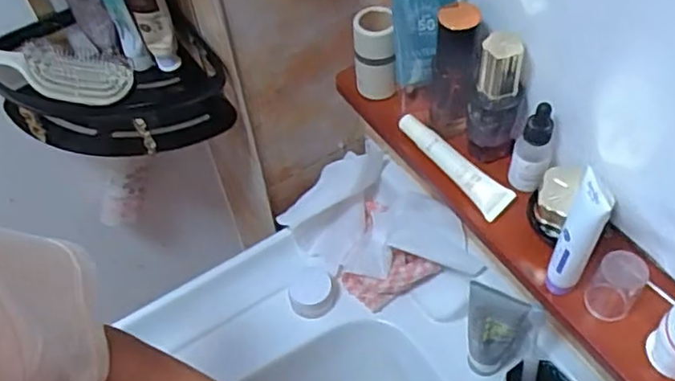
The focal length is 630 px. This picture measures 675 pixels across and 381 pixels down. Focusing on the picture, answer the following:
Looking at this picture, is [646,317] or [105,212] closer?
[646,317]

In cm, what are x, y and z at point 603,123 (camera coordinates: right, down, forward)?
(18.2, -4.6, 42.5)

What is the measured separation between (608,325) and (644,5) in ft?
0.706

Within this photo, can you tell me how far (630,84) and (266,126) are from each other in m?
0.424

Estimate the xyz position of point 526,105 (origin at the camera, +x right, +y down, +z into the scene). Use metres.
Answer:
(0.144, -0.065, 0.479)

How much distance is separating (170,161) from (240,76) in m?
0.304

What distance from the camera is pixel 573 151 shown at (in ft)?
1.487

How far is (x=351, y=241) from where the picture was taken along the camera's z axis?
0.787 meters

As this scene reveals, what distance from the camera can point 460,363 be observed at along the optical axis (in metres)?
0.710

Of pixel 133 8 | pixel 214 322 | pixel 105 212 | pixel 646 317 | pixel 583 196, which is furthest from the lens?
pixel 105 212

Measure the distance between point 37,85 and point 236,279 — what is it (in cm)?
31.3

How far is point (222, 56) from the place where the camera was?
2.125ft

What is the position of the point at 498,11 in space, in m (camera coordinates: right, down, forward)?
(0.118, -0.131, 0.459)

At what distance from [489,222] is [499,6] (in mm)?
162

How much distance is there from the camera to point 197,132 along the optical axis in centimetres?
68.6

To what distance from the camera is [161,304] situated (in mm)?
744

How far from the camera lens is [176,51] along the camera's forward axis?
747mm

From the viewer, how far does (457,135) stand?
0.544 m

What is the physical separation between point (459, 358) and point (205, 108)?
40.3 cm

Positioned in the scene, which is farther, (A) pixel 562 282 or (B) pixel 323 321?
(B) pixel 323 321

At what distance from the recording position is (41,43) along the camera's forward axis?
70.4cm

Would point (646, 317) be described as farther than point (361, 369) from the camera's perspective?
No

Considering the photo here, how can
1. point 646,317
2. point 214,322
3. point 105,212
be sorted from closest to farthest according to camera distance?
1. point 646,317
2. point 214,322
3. point 105,212
